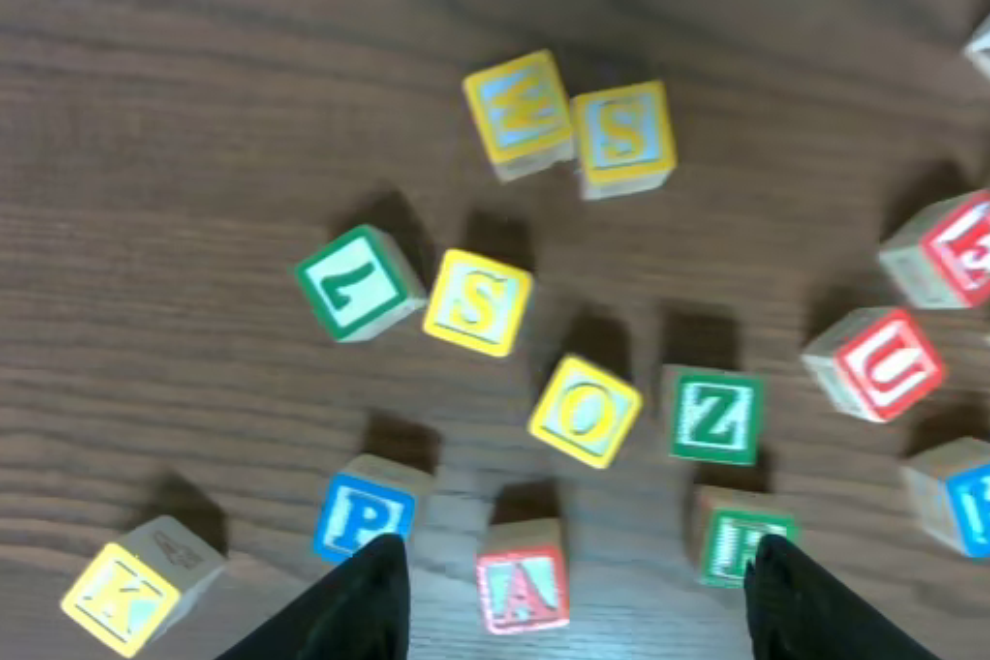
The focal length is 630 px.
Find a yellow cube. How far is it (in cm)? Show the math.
Location: (481, 291)
Edges: (435, 289), (521, 317)
Span in the image = √((521 - 435)² + (317 - 289)²) = 90 px
Real span ≈ 3.0 cm
Depth = focal length × real span / span in the image = 630 × 3.0 / 90 = 21.0 cm
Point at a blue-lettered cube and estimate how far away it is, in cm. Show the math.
Location: (378, 490)
Edges: (326, 500), (412, 528)
Span in the image = √((412 - 326)² + (528 - 500)²) = 90 px
Real span ≈ 3.1 cm
Depth = focal length × real span / span in the image = 630 × 3.1 / 90 = 21.7 cm
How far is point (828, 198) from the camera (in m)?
0.24
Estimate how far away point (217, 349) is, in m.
0.24
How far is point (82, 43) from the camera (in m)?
0.23
